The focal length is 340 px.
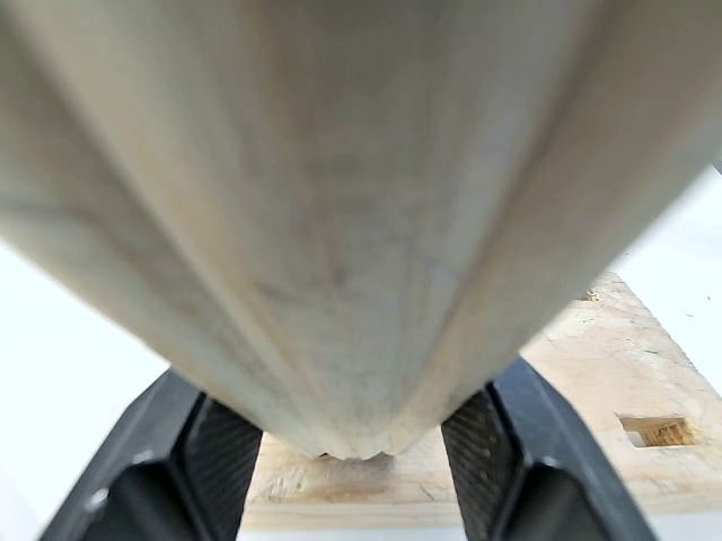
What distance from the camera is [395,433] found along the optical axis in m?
0.075

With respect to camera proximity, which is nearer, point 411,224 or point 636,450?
point 411,224

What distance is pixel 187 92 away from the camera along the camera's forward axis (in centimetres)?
3.3

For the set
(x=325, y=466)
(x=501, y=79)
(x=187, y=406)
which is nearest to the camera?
(x=501, y=79)

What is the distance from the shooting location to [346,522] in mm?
94

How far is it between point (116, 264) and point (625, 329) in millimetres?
163

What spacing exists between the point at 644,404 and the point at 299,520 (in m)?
0.114

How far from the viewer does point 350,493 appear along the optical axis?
0.307 ft

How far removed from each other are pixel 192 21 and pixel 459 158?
0.027 m

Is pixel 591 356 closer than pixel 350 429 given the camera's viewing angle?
No

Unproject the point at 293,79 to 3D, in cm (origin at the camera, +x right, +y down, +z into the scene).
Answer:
(-0.6, -2.0, 3.2)

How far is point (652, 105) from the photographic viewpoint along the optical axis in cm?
3.4

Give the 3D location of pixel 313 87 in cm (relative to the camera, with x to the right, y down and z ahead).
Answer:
(-0.5, -1.9, 3.2)

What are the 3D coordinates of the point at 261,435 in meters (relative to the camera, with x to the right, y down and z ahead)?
(-0.023, 0.034, 0.079)

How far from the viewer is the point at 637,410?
0.361 ft

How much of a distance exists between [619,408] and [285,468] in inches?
4.20

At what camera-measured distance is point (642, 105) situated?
0.111ft

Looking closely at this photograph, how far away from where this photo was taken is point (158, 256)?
1.71 inches

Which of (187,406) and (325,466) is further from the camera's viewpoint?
(325,466)

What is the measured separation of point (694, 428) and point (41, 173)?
168 mm

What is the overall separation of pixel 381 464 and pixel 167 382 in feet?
0.209

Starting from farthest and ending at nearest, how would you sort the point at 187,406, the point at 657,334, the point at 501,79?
the point at 657,334 → the point at 187,406 → the point at 501,79

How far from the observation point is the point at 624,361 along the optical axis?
124mm
